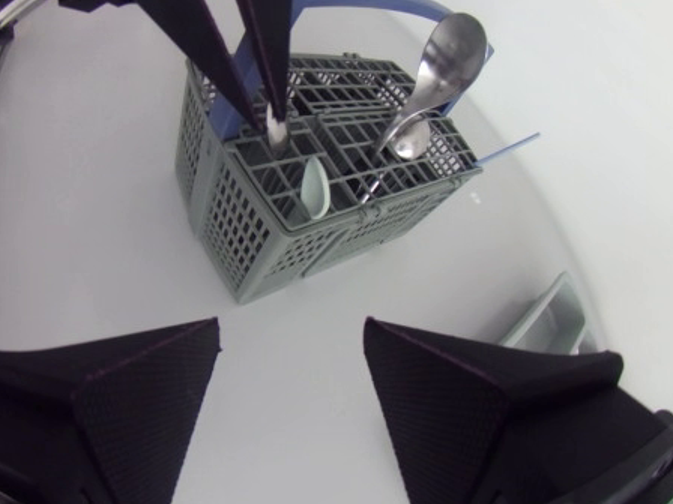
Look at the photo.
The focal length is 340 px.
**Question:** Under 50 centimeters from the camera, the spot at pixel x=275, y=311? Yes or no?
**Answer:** Yes

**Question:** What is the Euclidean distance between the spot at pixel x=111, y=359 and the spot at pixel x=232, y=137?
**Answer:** Just about 14 centimeters.

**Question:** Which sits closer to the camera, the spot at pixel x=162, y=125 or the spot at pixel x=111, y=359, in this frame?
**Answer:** the spot at pixel x=111, y=359

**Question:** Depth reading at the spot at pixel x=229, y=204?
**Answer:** About 19 centimeters.

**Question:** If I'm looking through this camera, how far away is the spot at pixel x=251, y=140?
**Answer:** Somewhere near 17 centimeters.

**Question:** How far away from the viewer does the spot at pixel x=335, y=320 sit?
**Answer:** Approximately 29 centimeters.

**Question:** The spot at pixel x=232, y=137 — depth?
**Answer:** Close to 17 centimeters.

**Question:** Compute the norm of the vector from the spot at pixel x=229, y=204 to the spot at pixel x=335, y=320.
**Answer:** Close to 14 centimeters.

